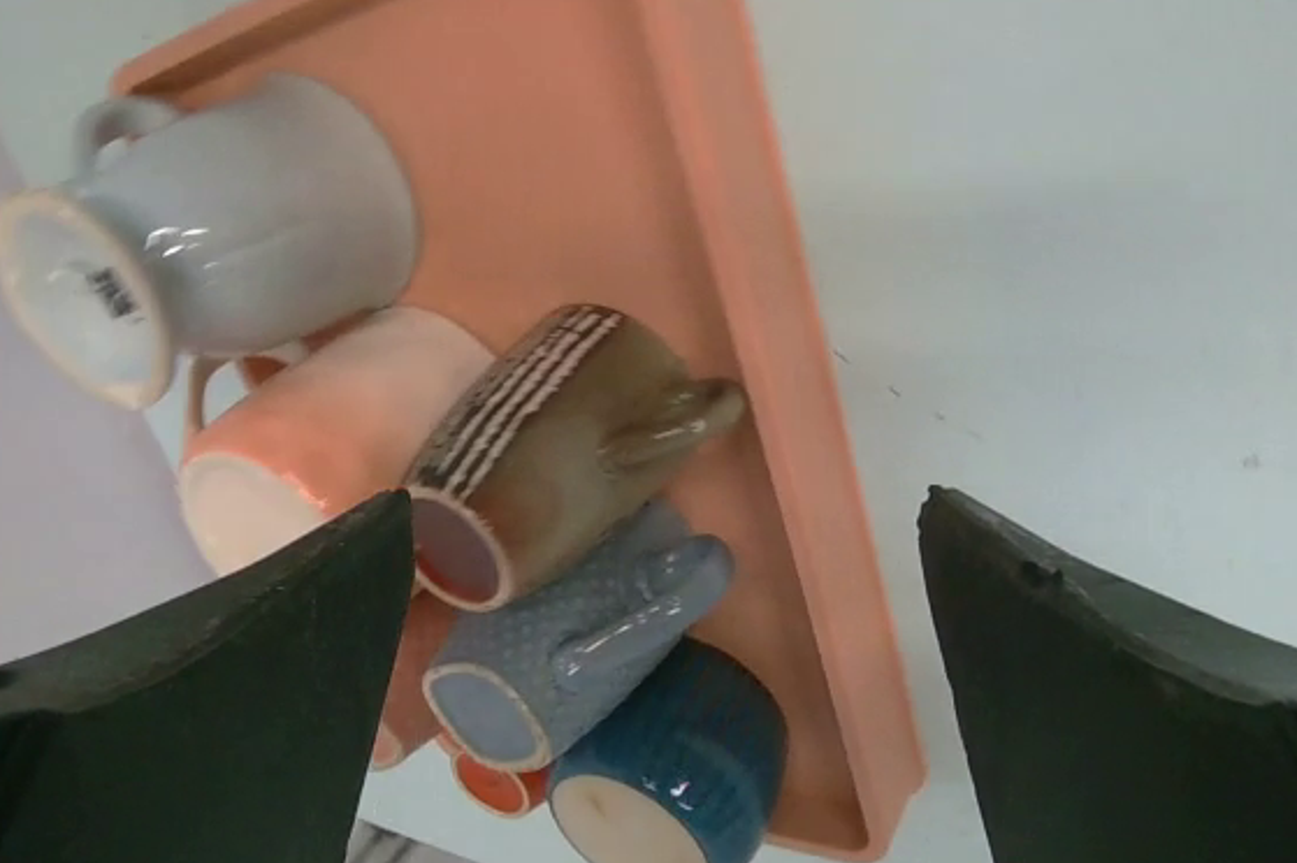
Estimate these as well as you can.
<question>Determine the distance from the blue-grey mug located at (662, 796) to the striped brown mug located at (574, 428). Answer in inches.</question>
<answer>5.3 inches</answer>
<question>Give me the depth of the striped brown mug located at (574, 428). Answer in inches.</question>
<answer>9.8 inches</answer>
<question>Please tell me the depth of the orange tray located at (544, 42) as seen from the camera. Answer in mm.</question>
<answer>256 millimetres</answer>
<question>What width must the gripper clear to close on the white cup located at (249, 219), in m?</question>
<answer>0.117 metres</answer>
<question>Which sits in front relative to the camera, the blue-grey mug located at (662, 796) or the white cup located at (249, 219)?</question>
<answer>the white cup</answer>
